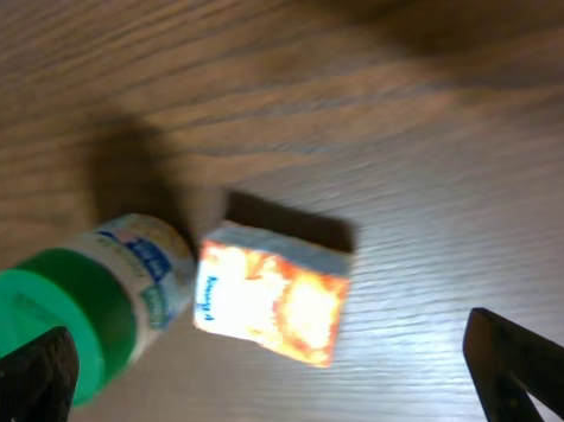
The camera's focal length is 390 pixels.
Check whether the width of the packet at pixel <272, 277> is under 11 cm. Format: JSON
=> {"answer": true}
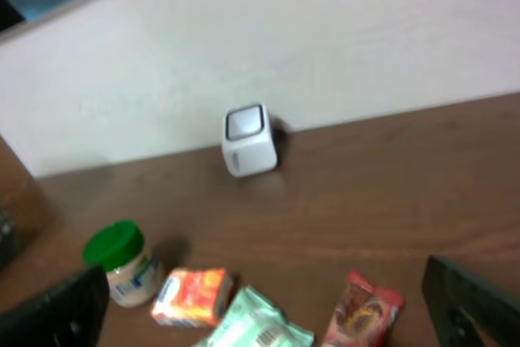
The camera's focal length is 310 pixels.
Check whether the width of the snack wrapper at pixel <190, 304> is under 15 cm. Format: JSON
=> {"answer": true}
